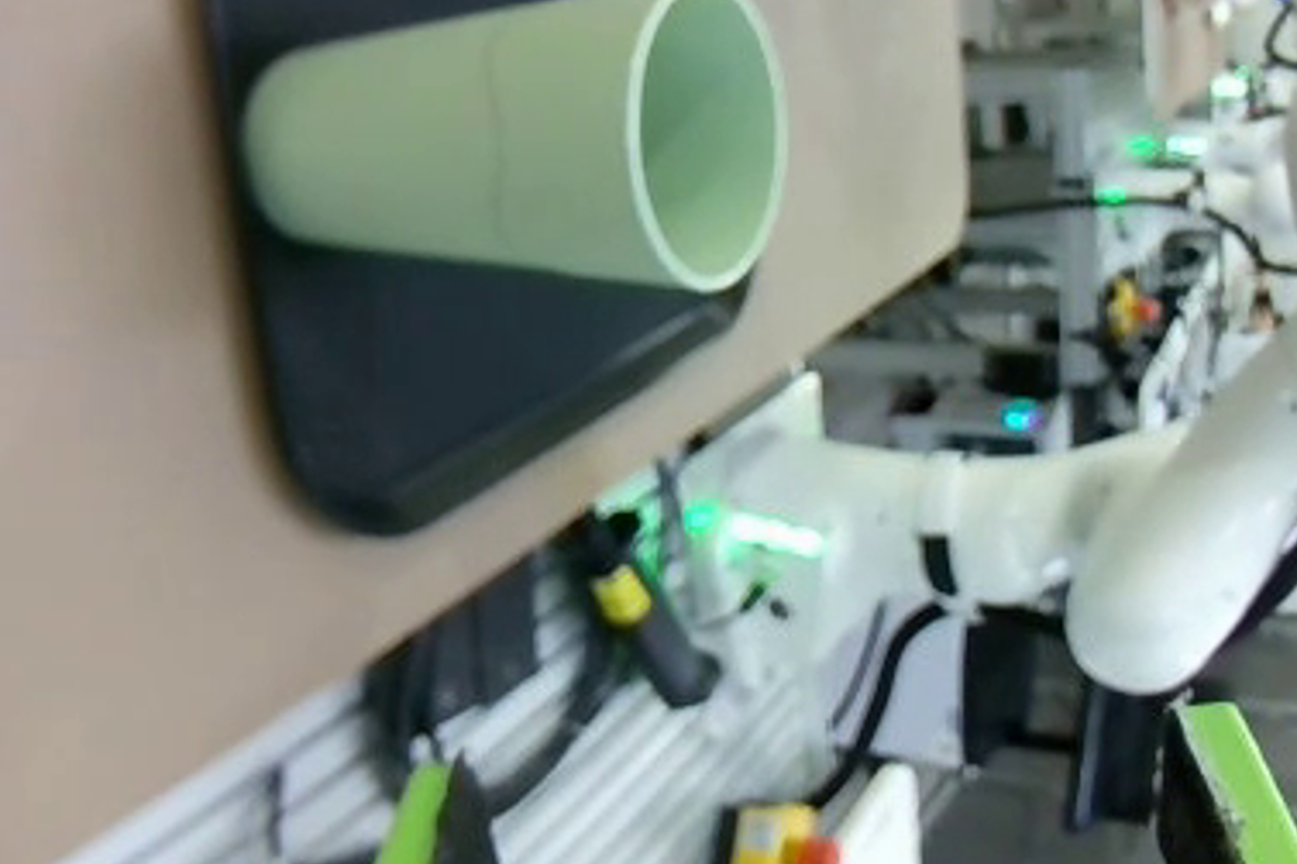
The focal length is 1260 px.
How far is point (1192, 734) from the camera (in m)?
0.137
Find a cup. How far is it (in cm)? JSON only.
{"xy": [590, 132], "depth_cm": 30.7}
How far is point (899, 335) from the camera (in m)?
3.029
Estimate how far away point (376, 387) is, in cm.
44.6
